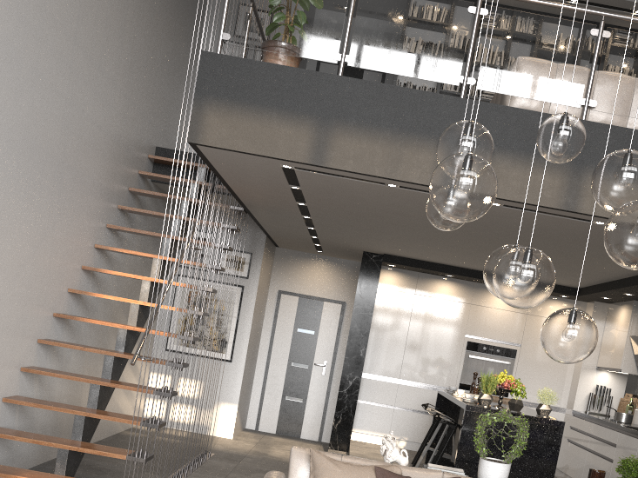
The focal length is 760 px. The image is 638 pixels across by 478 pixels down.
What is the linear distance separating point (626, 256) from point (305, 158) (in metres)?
2.98

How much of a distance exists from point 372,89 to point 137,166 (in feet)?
12.1

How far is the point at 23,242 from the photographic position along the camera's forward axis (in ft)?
19.0

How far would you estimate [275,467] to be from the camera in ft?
26.7

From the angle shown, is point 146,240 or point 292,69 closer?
point 292,69

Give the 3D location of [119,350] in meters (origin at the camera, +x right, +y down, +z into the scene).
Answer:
(-1.66, 0.93, 6.38)

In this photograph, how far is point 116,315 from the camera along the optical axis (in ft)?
26.6

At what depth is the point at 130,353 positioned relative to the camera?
637 centimetres

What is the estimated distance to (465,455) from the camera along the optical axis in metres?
6.52

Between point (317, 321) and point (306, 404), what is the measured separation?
1211 millimetres

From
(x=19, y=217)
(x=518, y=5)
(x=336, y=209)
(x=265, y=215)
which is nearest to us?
(x=19, y=217)

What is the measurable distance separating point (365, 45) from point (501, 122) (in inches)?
41.3

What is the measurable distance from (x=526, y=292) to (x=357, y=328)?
22.1 feet

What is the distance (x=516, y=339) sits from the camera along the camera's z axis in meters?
9.73

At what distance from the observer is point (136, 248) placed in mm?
8537

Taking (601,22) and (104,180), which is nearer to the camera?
(601,22)

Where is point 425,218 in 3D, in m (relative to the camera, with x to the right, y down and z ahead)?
(0.89, -0.17, 6.52)

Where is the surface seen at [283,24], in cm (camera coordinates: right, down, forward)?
(-23, -140, 550)

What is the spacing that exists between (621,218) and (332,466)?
2.47 metres

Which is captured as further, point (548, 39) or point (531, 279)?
point (548, 39)

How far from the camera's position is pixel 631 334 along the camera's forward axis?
8.53 meters

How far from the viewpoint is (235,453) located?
8.61m

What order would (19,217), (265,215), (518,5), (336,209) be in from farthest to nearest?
(518,5) → (265,215) → (336,209) → (19,217)
